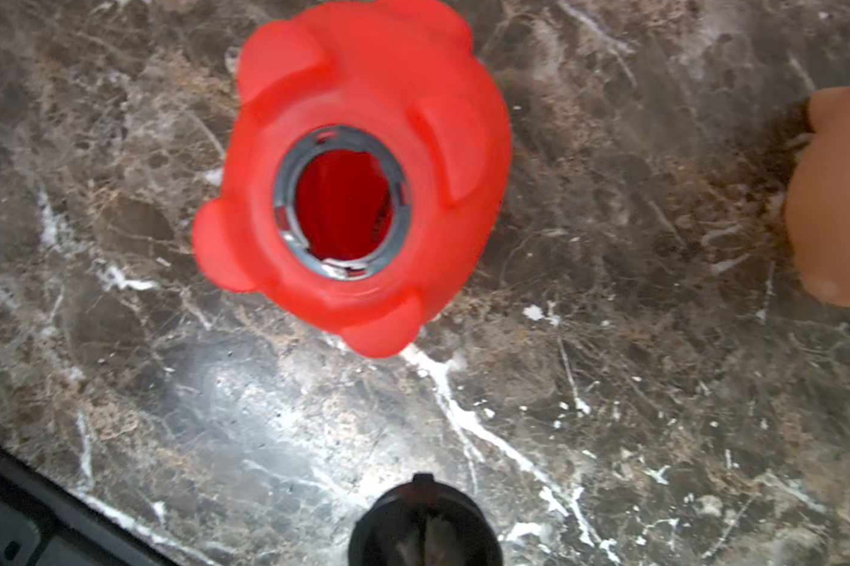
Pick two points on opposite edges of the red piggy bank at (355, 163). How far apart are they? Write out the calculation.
Real size ~ 8.8 cm
Edges: (233, 130), (501, 203)
Size in pixels = sqrt((501 - 233)**2 + (203 - 130)**2) = 278 px
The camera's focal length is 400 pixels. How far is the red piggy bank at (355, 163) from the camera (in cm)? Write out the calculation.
Distance = focal length * real size / size in pixels = 400 * 8.8 / 278 = 12.7 cm
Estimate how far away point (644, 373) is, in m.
0.228
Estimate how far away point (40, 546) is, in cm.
21.3
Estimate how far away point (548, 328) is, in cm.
22.5
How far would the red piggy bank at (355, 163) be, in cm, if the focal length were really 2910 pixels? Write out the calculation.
Distance = focal length * real size / size in pixels = 2910 * 8.8 / 278 = 92.1 cm
